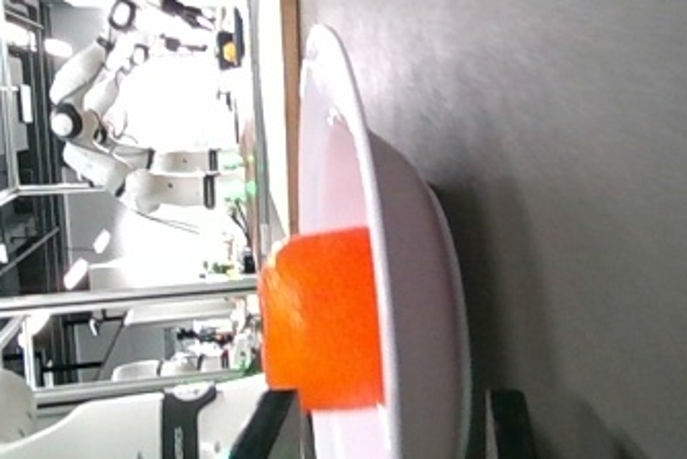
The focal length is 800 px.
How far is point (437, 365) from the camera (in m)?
0.191
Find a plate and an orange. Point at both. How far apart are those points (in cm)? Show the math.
Plate: pixel (420, 287), depth: about 18.9 cm
Orange: pixel (321, 315), depth: about 21.3 cm
Gap across the image: about 2.9 cm
Depth gap = 21.3 - 18.9 = 2.4 cm
Distance = sqrt(gap across the image^2 + depth gap^2) = sqrt(2.9^2 + 2.4^2) = 3.8 cm
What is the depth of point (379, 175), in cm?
19.5
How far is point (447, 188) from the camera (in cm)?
25.3
